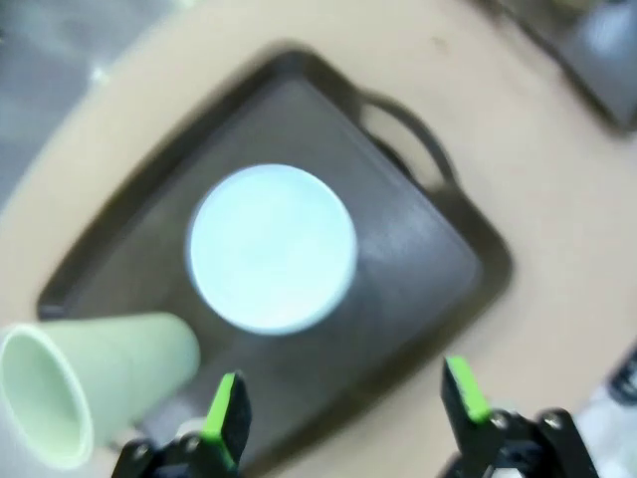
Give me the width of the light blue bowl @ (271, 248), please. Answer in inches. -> Maybe 4.6 inches.
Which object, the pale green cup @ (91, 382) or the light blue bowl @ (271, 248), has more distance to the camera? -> That would be the light blue bowl.
